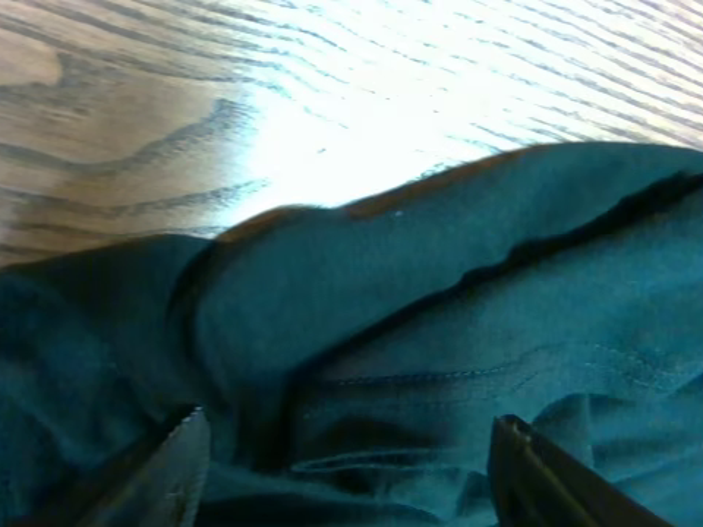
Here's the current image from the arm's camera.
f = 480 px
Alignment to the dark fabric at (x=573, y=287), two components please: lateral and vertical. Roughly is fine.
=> 6 centimetres to the right, 1 centimetre up
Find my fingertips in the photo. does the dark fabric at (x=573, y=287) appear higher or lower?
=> higher
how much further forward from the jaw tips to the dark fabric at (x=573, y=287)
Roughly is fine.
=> ~4 centimetres
